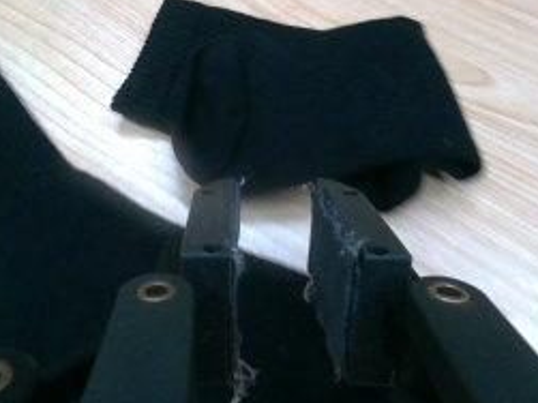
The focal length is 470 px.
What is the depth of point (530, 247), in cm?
17.1
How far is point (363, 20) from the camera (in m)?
0.22
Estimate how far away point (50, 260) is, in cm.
16.9
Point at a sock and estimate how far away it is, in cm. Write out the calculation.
Location: (288, 106)
Edge pixels: (117, 90), (461, 119)
Size in the image = sqrt((461 - 117)^2 + (119 - 90)^2) = 345 px
True size: about 13.6 cm
Depth = focal length * true size / size in the image = 470 * 13.6 / 345 = 18.5 cm
